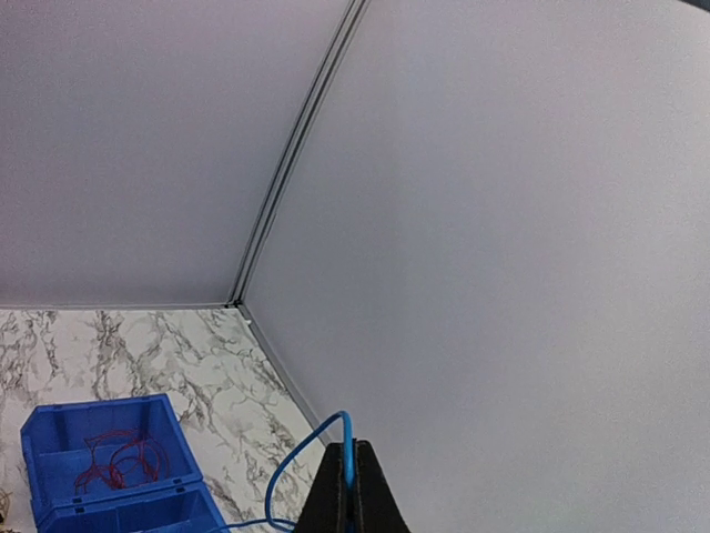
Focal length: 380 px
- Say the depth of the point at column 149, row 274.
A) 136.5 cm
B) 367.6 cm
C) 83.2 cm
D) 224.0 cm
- C
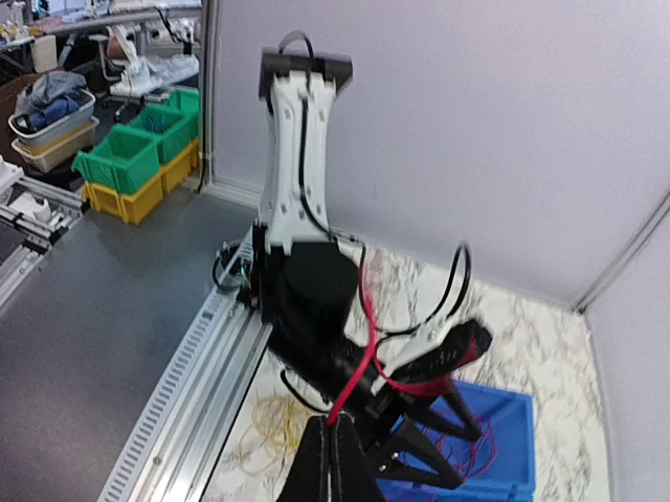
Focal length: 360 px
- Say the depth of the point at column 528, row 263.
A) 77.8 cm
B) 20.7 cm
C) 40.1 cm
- A
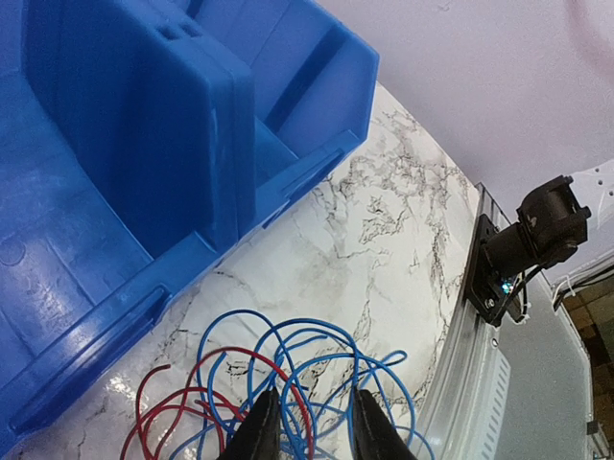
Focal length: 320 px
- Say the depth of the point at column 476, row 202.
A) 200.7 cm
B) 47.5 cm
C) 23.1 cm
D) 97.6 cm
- B
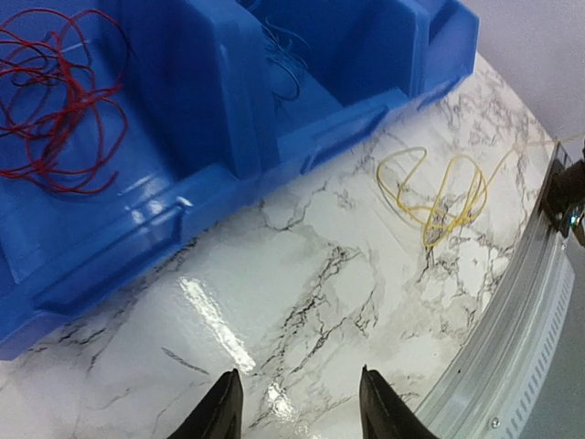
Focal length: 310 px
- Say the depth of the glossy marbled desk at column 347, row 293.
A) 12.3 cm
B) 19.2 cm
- B
